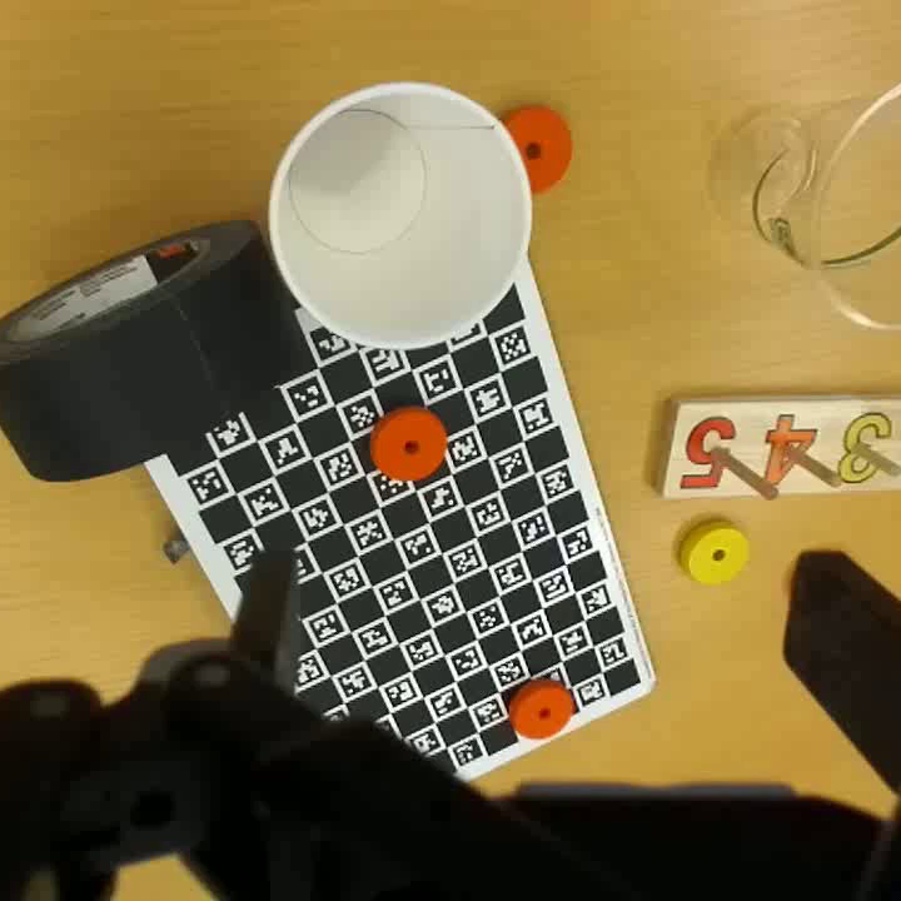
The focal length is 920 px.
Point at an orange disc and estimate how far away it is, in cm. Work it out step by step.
Position in the image: (539, 133)
Edge pixels: (528, 106), (559, 181)
Span in the image = sqrt((559 - 528)^2 + (181 - 106)^2) = 81 px
Physical span ≈ 3.4 cm
Depth = focal length * physical span / span in the image = 920 * 3.4 / 81 = 38.6 cm
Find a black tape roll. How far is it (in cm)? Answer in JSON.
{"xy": [134, 358], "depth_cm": 30.1}
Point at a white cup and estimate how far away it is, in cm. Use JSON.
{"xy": [401, 192], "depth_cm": 40.1}
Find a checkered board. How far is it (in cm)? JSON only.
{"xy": [462, 580], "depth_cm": 48.3}
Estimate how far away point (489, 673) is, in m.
0.511
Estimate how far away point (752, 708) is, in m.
0.573
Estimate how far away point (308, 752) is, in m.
0.092
